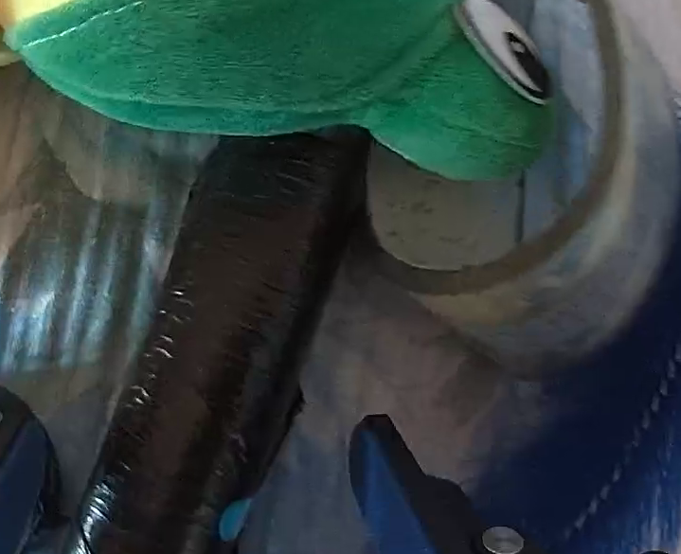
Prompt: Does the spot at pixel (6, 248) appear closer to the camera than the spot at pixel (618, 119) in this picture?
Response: no

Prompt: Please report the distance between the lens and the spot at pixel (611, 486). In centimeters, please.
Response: approx. 12.5 cm

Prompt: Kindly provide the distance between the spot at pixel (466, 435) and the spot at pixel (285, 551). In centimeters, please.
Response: approx. 5.1 cm

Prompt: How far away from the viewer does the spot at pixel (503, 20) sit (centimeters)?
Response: approx. 9.5 cm

